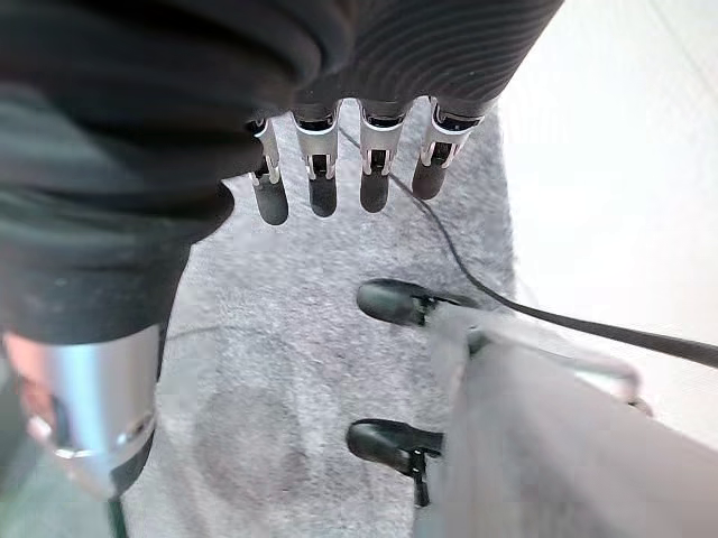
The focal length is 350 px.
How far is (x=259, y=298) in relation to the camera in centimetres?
62.2

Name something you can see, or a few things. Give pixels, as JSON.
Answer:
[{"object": "grey carpet", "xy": [281, 371]}]

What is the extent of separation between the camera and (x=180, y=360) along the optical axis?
2.143 feet

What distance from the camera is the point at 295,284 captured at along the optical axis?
0.611 m

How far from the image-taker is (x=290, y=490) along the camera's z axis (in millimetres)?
640

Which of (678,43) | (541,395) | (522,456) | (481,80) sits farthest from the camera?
(678,43)

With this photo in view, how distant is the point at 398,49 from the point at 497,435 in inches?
5.99

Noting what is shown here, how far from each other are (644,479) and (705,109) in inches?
28.08

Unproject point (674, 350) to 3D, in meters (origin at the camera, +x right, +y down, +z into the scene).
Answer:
(0.187, 0.035, 0.200)

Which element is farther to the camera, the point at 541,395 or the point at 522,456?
the point at 541,395

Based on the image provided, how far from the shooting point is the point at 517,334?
0.269 metres

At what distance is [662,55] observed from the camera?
21.08 inches

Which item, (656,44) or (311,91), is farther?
(656,44)

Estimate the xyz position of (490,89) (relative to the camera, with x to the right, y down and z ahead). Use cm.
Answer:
(3.6, -4.9, 8.7)

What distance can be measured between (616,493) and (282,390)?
1.879 feet

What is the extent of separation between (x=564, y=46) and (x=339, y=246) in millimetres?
464

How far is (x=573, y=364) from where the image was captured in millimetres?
214

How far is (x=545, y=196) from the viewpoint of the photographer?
22.15 inches
